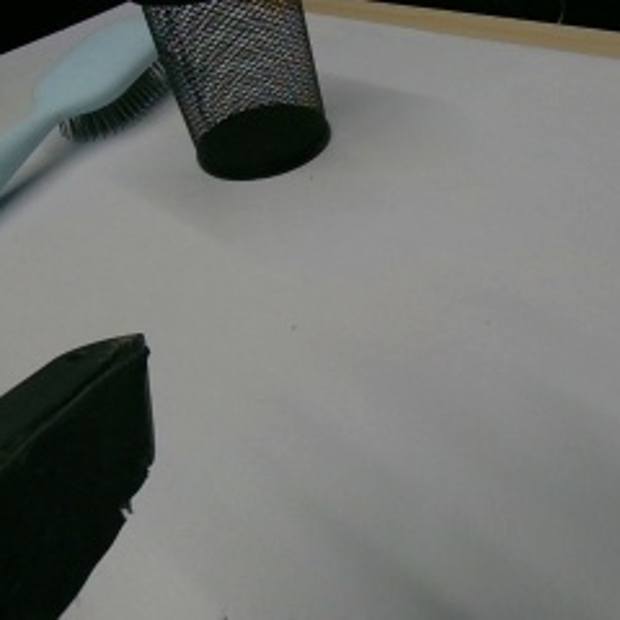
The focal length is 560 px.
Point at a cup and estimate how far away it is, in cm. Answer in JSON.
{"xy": [233, 50], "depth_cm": 27.6}
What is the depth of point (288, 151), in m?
0.318
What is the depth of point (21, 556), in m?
0.062
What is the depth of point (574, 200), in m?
0.264
